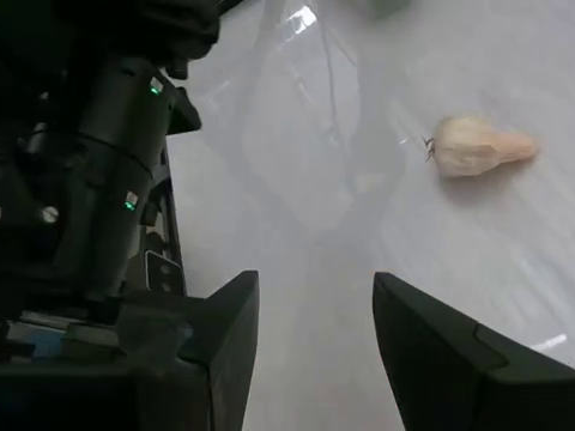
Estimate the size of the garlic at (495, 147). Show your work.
Physical span: about 6.9 cm
Opposite edges: (428, 147), (536, 147)
Span in pixels = 536 - 428 = 108 px
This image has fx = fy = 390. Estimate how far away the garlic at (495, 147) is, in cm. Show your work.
Distance from the camera = focal length * physical span / span in pixels = 390 * 6.9 / 108 = 24.9 cm
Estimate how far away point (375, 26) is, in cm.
40.0
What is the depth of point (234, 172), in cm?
38.3
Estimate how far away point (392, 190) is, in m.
0.292
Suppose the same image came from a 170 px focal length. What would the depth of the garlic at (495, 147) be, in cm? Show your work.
Distance from the camera = focal length * physical span / span in pixels = 170 * 6.9 / 108 = 10.9 cm
